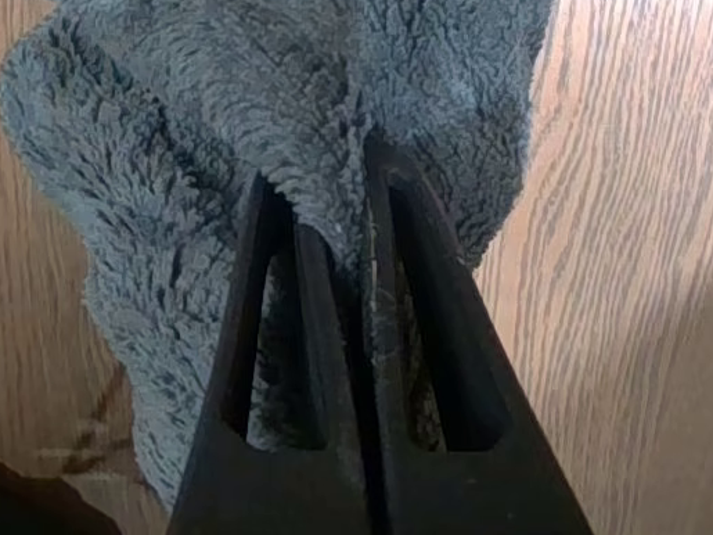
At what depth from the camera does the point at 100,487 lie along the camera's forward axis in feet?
1.896

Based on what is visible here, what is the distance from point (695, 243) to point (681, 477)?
166mm

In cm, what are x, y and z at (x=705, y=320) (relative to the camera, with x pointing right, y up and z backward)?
(20.1, -3.1, -55.0)

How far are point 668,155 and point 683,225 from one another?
4.4 cm

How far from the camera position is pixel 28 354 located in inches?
20.98

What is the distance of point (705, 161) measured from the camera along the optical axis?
50.5 cm

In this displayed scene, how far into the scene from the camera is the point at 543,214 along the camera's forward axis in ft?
1.691

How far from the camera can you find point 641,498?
61.0 centimetres

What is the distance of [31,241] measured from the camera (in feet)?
1.638

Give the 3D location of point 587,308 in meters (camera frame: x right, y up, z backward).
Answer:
(0.133, -0.024, -0.546)

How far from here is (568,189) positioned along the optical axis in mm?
510

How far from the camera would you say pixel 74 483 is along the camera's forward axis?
576 mm

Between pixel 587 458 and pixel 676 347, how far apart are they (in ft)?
0.308

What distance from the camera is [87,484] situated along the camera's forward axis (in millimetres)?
577

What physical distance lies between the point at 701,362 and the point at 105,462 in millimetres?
372

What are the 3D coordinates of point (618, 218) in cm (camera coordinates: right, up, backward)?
(14.4, 2.8, -52.0)
